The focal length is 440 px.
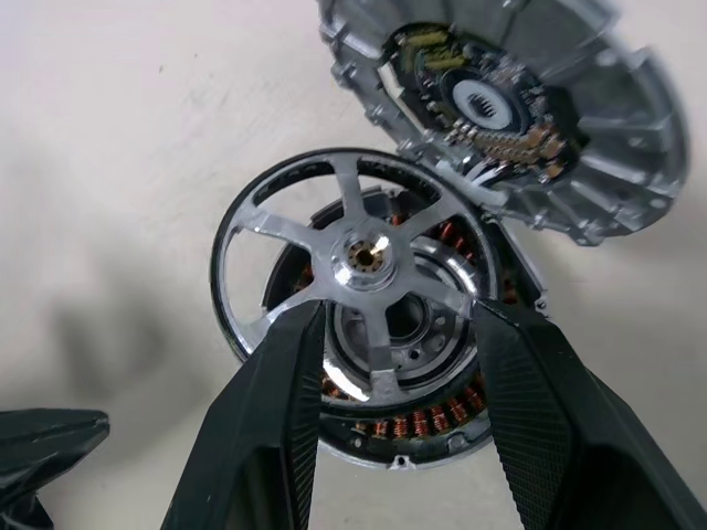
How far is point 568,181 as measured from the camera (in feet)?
0.339

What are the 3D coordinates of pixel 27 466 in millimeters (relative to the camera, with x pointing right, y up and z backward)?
(-88, -55, -117)

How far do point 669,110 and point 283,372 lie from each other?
73 millimetres

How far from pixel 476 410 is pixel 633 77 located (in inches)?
3.57

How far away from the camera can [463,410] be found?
123mm

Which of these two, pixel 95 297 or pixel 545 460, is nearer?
pixel 545 460

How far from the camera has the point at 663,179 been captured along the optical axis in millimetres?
79

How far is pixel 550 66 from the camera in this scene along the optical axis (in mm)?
75

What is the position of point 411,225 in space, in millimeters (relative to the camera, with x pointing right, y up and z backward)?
(16, 10, -116)

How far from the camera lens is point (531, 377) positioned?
2.71 inches

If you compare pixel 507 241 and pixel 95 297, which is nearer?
pixel 507 241

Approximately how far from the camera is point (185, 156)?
0.706 ft

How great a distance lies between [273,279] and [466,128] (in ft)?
0.220

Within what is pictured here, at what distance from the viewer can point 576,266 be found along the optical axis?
0.154 metres

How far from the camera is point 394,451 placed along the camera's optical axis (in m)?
0.120

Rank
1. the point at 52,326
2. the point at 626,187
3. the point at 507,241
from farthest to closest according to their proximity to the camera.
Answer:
the point at 52,326 > the point at 507,241 > the point at 626,187

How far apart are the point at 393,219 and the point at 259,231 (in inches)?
1.56

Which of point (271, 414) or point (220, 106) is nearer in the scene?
point (271, 414)

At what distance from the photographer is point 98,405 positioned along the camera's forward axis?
0.179 metres

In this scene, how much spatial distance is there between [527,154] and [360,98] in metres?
0.051

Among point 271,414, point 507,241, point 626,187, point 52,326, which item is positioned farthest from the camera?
point 52,326

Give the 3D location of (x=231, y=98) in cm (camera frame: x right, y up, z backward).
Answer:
(-6.1, 8.5, -22.2)

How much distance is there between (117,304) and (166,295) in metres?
0.025
